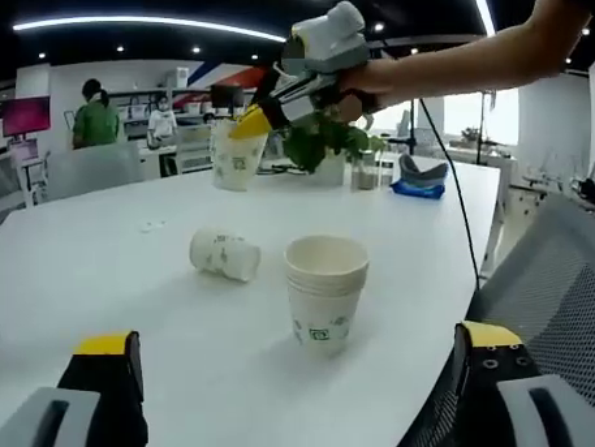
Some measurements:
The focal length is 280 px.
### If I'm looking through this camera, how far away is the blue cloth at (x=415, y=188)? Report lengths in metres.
~0.805 m

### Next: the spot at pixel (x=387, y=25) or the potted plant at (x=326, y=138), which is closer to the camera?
the potted plant at (x=326, y=138)

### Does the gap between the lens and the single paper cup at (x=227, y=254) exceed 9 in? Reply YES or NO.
YES

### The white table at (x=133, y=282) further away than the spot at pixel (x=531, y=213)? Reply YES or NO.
NO

